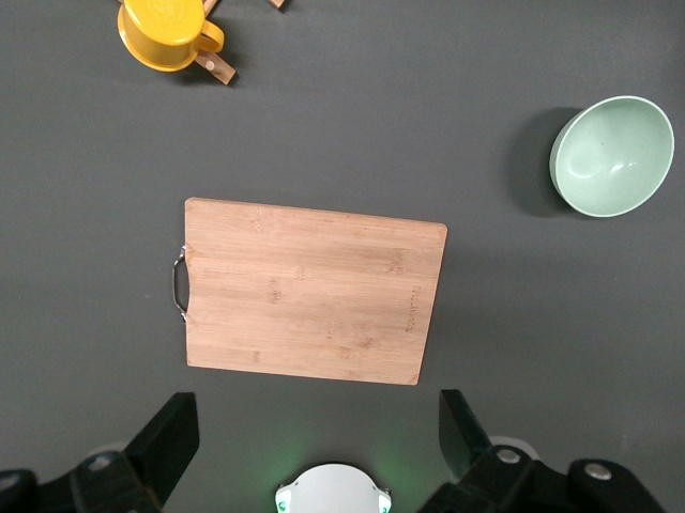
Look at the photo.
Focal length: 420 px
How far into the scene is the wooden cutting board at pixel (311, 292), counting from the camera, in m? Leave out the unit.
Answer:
0.55
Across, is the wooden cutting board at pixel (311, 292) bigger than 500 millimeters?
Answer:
no
